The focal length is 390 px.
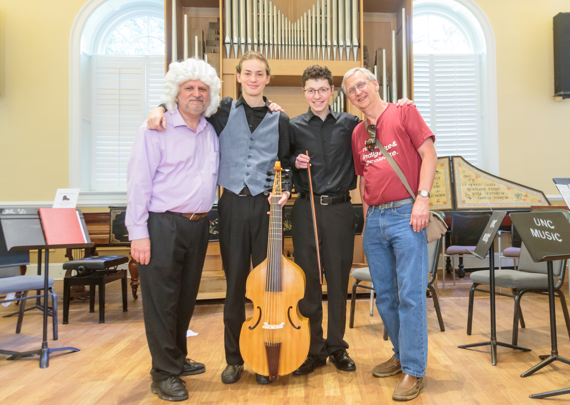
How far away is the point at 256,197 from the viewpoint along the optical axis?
2.04 metres

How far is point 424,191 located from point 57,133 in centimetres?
486

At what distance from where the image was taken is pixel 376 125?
203 cm

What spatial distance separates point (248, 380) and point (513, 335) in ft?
5.66

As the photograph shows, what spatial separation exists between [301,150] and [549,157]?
15.1 feet

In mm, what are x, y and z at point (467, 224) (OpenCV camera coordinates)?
(2056, 249, 4441)

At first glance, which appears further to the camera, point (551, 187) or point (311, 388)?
point (551, 187)

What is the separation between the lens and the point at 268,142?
2.12m

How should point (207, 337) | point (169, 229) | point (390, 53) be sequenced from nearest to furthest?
point (169, 229)
point (207, 337)
point (390, 53)

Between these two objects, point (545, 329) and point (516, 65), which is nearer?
point (545, 329)

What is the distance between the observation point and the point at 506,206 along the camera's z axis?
4.69 meters

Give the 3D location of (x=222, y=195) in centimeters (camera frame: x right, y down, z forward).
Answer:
(-33, -4, 211)

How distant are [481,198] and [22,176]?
18.8ft

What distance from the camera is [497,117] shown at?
17.4 feet

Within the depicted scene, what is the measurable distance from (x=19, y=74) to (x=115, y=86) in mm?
1120

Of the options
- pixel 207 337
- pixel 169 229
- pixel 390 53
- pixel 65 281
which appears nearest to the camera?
pixel 169 229

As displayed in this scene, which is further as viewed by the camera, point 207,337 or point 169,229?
point 207,337

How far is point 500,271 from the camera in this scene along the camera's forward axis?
2773 millimetres

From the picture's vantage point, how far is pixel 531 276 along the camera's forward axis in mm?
2564

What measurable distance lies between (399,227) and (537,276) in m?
1.30

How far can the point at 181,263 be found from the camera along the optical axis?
1947 millimetres

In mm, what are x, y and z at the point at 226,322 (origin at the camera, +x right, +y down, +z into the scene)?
(-303, 620, 2041)

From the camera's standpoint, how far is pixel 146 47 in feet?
18.4
